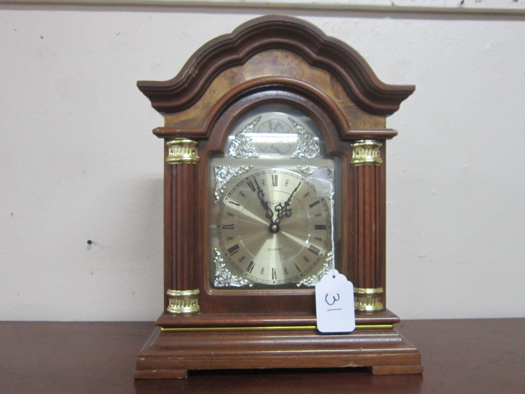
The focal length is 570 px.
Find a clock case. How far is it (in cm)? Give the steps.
Position in the image: (363, 210)
Opposite edges: (269, 367), (279, 18)
Apparent size = √((279 - 269)² + (367 - 18)²) = 349 px
True size ≈ 32.8 cm
Distance from the camera = focal length × true size / apparent size = 570 × 32.8 / 349 = 53.6 cm
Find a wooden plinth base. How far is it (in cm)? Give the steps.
Position in the image: (275, 352)
Opposite edges: (139, 354), (416, 350)
Apparent size = √((416 - 139)² + (354 - 350)²) = 277 px
True size ≈ 24.9 cm
Distance from the camera = focal length × true size / apparent size = 570 × 24.9 / 277 = 51.2 cm
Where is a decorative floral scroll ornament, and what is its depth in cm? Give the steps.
Position in the image: (244, 142)
Opposite edges: (237, 158), (258, 116)
Apparent size = √((258 - 237)² + (158 - 116)²) = 47 px
True size ≈ 4.6 cm
Distance from the camera = focal length × true size / apparent size = 570 × 4.6 / 47 = 55.8 cm
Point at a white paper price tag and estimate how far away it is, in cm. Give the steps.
Position in the image: (335, 303)
Opposite edges: (332, 269), (337, 332)
Apparent size = √((337 - 332)² + (332 - 269)²) = 63 px
True size ≈ 5.8 cm
Distance from the camera = focal length × true size / apparent size = 570 × 5.8 / 63 = 52.5 cm
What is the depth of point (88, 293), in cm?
69.7
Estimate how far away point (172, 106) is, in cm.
52.8
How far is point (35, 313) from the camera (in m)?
0.698
